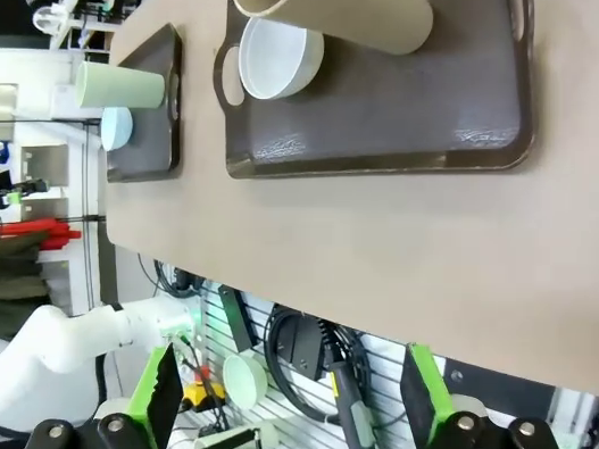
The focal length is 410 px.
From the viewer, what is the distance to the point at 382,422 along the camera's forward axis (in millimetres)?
574

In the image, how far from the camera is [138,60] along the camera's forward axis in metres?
0.795

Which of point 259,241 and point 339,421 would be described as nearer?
point 259,241

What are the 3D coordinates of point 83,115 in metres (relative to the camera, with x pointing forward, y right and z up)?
(3.570, -2.103, 1.086)

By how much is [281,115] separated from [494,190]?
268mm

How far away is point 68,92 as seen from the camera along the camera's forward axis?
344.0 centimetres

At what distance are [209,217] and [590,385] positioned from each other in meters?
0.543

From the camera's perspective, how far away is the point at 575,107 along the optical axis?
0.247m

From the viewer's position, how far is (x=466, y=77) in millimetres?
308

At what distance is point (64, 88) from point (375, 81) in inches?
157.43

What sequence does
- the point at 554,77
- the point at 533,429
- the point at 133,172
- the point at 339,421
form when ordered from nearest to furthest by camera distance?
the point at 533,429 < the point at 554,77 < the point at 339,421 < the point at 133,172

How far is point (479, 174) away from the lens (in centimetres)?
31.3

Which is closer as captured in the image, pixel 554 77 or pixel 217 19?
pixel 554 77

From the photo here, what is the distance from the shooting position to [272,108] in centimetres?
48.9

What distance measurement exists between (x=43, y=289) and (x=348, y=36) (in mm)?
3852

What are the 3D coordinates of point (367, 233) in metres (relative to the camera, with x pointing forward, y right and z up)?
(0.404, 0.067, -0.009)

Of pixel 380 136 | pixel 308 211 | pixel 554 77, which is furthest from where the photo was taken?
pixel 308 211

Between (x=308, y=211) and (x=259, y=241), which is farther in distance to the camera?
(x=259, y=241)

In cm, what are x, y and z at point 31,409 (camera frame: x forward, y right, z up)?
(323.4, -269.2, -185.2)

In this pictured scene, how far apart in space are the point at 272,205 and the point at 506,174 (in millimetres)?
292

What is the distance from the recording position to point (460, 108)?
1.035 feet

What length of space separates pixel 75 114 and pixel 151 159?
3459 millimetres

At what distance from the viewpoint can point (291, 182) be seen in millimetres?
483
